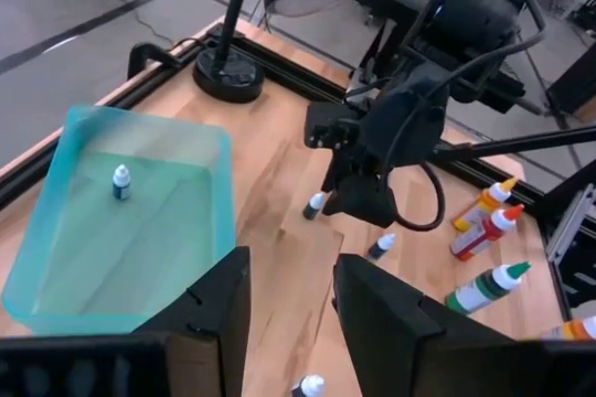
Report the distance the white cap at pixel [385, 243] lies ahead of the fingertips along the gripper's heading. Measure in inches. In the gripper's forward direction, the gap from the tips to the white cap at pixel [385, 243] measures 12.9 inches.
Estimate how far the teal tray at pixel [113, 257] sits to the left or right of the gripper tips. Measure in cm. For the fingers to line up with the teal tray at pixel [113, 257], the hand should shift 17.1 centimetres to the left.
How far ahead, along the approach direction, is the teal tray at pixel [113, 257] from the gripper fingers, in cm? The forward distance from the fingertips along the gripper's axis to the teal tray at pixel [113, 257] is 23.7 centimetres.
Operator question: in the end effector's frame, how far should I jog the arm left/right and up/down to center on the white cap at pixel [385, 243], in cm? The sideways and vertical offset from the gripper's axis to the white cap at pixel [385, 243] is 14.9 centimetres to the right and 15.6 centimetres down.
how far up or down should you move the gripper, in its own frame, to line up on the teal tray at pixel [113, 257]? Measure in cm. The TCP, moving up or down in the end effector's frame to center on the teal tray at pixel [113, 257], needs to go 12.8 centimetres down.
